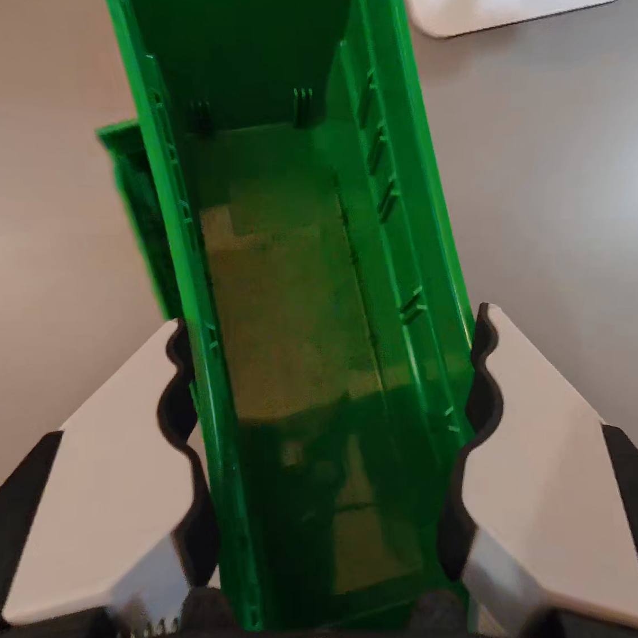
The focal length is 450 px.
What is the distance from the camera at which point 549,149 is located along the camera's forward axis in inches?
17.98

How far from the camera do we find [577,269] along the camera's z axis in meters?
0.45

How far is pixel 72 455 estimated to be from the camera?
8.1cm

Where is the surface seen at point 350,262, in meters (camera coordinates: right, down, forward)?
(0.017, -0.027, 0.241)

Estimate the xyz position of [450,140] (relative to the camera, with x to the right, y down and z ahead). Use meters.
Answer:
(0.128, -0.167, 0.451)

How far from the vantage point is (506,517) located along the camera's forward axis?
68 millimetres

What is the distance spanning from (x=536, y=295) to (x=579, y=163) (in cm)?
13.7

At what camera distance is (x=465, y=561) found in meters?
0.07

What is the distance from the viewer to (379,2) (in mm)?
202

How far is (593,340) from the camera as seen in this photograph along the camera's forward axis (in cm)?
45.0

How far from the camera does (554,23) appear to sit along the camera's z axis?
463 mm

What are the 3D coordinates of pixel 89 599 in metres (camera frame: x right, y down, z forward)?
(-0.030, 0.038, 0.058)

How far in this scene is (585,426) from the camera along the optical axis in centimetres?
8.6

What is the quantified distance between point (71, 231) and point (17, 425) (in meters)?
0.18
